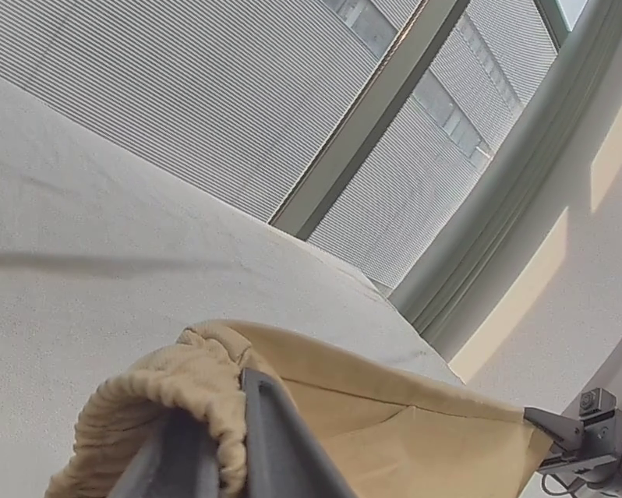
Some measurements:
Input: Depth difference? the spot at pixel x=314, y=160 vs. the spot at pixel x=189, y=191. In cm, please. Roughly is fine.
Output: Estimated 45 centimetres.
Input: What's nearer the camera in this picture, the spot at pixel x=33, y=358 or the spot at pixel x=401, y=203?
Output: the spot at pixel x=33, y=358
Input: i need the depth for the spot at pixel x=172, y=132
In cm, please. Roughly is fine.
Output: Maybe 116 centimetres.
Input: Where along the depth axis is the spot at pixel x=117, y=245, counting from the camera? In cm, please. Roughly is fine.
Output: Looks like 55 centimetres.
